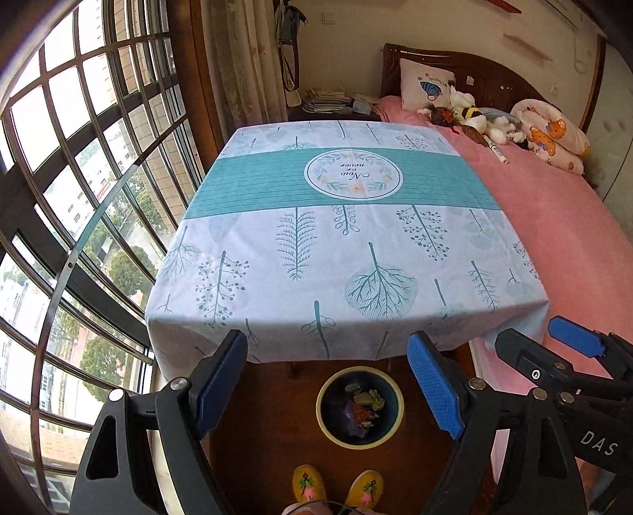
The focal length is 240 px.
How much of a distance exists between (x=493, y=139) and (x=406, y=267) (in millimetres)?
1316

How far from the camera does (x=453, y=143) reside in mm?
908

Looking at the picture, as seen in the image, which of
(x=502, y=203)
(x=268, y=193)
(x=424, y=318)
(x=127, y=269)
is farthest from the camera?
(x=502, y=203)

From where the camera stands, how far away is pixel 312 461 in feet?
2.221

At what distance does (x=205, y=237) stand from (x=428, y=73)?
5.165ft

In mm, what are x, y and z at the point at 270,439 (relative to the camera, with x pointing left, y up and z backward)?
(209, -619, -725)

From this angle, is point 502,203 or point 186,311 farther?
point 502,203

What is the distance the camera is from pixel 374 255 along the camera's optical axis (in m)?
0.352

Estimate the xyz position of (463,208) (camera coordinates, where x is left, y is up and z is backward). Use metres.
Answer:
(-0.272, 0.126, -0.420)

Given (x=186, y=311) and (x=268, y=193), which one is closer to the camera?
(x=186, y=311)

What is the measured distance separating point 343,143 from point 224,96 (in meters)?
0.742

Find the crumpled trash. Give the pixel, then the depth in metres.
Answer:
(362,410), 0.681 metres

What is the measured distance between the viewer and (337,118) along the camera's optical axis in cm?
118.9

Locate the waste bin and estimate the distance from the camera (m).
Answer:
[325,426], 0.554 m

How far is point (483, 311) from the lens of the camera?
0.971 feet

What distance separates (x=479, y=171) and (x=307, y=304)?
2.953 feet

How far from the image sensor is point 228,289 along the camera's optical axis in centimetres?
32.0

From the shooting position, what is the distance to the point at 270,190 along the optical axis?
0.448m

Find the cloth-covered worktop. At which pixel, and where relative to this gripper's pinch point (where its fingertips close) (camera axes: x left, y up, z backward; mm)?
[336, 238], offset (-15, 86, -242)

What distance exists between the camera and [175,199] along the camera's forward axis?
0.762 meters
